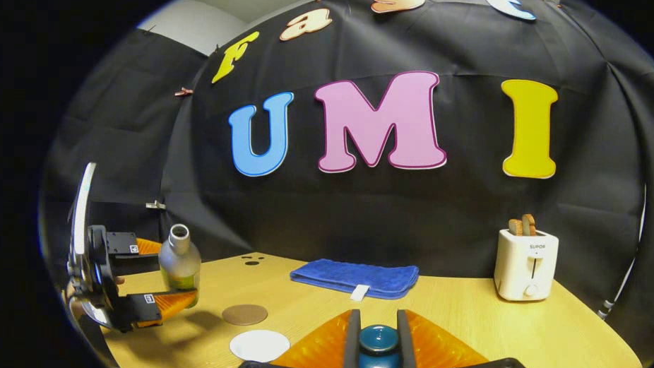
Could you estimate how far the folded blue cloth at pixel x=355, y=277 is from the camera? 609 millimeters
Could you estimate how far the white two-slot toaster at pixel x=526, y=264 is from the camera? 277 millimeters
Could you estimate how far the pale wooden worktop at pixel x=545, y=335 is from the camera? 143 millimeters
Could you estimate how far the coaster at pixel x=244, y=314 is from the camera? 395 millimeters
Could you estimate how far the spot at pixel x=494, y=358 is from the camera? 155 millimeters
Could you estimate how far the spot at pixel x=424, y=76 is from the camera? 552 millimeters
